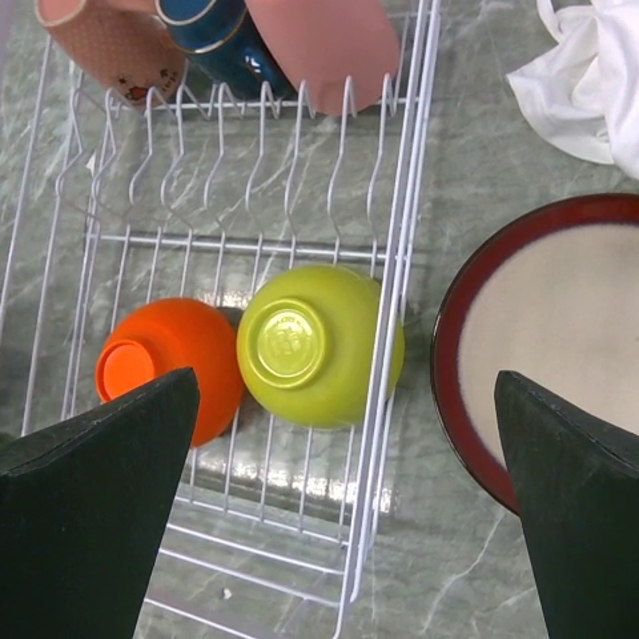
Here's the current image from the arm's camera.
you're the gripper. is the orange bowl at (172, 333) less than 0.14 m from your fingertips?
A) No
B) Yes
A)
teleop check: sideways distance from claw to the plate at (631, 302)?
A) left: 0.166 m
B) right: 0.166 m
B)
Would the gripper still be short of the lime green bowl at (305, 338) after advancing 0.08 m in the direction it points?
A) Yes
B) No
A)
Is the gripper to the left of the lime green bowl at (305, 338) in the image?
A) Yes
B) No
B)
